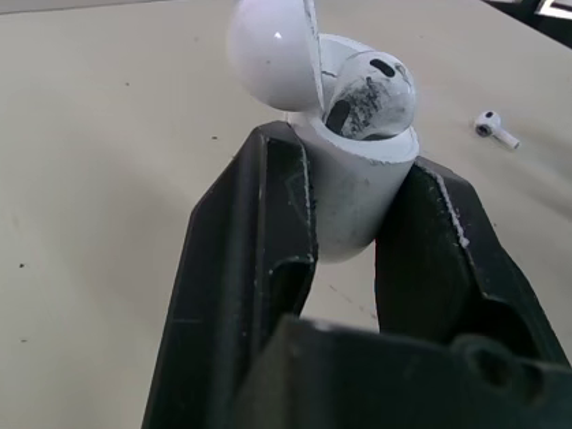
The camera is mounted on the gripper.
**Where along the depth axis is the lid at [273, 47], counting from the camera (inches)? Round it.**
3 inches

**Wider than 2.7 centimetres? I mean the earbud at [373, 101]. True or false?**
false

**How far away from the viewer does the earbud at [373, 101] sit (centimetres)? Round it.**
8 centimetres

